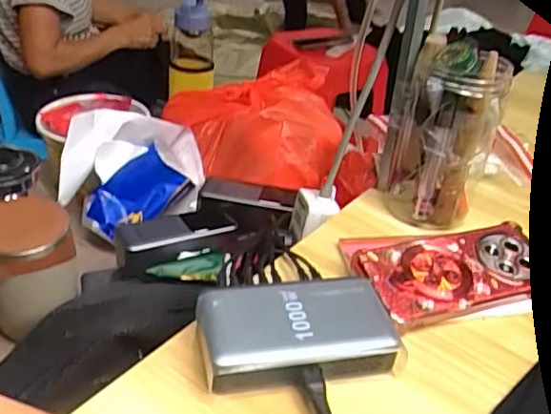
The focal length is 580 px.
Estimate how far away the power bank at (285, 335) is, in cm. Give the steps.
Endpoints: (199, 345), (392, 320)
Physical size ≈ 13.4 cm
Size in pixels = √((392 − 199)² + (345 − 320)²) = 195 px
Depth = focal length × physical size / size in pixels = 580 × 13.4 / 195 = 39.9 cm
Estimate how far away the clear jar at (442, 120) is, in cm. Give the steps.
Endpoints: (474, 45), (408, 222)
Physical size ≈ 17.5 cm
Size in pixels = √((474 − 408)² + (222 − 45)²) = 189 px
Depth = focal length × physical size / size in pixels = 580 × 17.5 / 189 = 53.7 cm
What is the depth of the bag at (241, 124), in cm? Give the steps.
Endpoints: (162, 117), (336, 118)
Physical size ≈ 23.4 cm
Size in pixels = √((336 − 162)² + (118 − 117)²) = 174 px
Depth = focal length × physical size / size in pixels = 580 × 23.4 / 174 = 78.0 cm
